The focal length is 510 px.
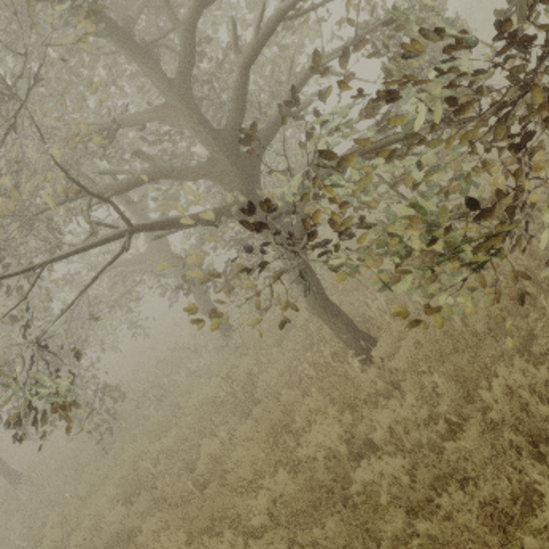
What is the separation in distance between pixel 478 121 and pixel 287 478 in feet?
13.6

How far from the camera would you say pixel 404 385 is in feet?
18.3

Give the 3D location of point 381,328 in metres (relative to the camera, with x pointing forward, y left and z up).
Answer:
(7.84, -1.67, -0.83)

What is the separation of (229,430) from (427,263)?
586cm

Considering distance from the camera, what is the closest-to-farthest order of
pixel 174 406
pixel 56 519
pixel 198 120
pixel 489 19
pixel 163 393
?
pixel 198 120, pixel 56 519, pixel 174 406, pixel 163 393, pixel 489 19

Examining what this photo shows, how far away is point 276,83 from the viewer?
344 inches

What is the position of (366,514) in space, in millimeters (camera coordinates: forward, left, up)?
(5146, -940, -2418)

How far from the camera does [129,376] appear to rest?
1884cm

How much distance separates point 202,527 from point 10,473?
1351 cm

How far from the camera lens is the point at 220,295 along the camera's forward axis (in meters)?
19.8

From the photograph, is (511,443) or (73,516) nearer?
(511,443)

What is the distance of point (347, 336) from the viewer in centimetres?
733

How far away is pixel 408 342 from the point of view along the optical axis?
6210mm

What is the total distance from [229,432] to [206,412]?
0.81 metres

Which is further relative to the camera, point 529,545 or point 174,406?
point 174,406

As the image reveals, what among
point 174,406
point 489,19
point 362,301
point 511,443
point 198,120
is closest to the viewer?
point 511,443

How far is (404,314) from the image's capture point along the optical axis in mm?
3410

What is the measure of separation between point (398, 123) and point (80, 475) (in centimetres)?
1172

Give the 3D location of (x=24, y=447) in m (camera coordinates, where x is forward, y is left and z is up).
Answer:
(21.96, 10.42, -7.26)

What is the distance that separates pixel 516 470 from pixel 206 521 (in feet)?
12.8

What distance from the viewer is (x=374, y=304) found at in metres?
7.77

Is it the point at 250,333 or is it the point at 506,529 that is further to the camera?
the point at 250,333

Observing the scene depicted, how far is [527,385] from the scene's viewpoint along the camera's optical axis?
4.22 metres
